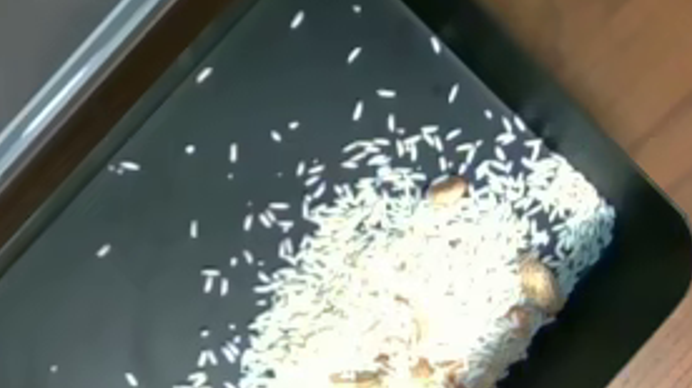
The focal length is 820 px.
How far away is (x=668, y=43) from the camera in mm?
320

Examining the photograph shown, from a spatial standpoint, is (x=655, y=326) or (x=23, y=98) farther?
(x=655, y=326)

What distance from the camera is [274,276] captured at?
30.3 cm

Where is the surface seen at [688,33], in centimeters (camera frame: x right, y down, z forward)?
(13.7, -6.4, 32.1)

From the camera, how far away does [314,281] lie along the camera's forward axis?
30.6cm

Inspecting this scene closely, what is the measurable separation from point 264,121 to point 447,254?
87 millimetres

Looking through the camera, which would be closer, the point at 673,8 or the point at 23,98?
the point at 23,98

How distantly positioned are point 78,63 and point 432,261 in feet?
0.484

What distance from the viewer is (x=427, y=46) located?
0.296 m

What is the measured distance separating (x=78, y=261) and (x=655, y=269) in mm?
210

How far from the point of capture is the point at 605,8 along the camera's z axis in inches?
12.23

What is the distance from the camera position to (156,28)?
0.275 metres

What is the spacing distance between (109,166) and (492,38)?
0.461 ft

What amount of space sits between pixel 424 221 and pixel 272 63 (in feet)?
0.272

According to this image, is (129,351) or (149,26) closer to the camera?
(149,26)

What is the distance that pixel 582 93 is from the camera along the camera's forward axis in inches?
12.49

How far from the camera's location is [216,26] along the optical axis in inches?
10.95

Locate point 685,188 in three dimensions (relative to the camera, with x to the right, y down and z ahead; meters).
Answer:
(0.140, -0.002, 0.337)

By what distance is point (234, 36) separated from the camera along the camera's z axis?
11.04 inches

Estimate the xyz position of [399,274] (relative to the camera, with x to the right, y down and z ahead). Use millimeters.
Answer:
(20, 30, 312)

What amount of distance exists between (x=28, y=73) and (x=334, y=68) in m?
0.105
